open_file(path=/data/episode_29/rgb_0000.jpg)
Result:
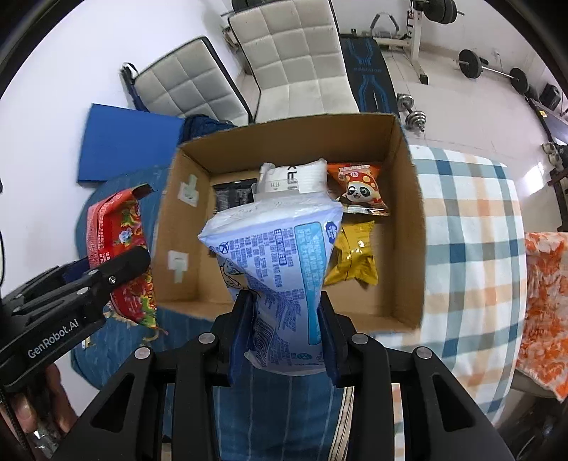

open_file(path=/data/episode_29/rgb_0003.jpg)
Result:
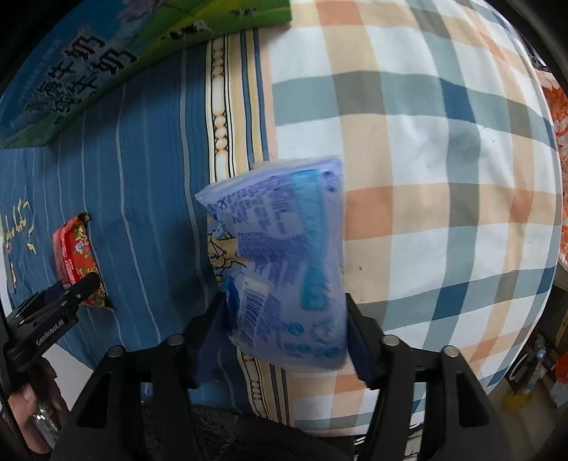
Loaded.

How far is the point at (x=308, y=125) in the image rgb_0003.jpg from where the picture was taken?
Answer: 0.118 m
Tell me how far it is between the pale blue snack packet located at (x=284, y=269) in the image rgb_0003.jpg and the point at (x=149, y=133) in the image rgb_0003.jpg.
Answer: 0.150 m
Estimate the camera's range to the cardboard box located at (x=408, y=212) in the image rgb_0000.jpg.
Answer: 0.226 m
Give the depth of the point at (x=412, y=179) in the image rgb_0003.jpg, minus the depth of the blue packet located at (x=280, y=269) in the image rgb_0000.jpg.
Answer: 0.027 m
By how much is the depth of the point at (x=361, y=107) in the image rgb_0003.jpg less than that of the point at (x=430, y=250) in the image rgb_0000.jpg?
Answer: 0.159 m
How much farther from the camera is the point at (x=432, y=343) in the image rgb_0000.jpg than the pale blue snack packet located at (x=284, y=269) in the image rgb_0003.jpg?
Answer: 0.155 m
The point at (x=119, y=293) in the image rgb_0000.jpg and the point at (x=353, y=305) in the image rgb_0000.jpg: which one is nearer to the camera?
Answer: the point at (x=119, y=293) in the image rgb_0000.jpg
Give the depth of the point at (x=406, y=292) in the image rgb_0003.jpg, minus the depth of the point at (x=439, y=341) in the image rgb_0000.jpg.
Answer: -0.100 m
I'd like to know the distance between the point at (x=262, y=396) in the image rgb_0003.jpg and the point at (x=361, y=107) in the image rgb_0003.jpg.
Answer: 0.263 m
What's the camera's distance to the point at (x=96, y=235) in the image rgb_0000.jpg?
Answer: 0.107 m
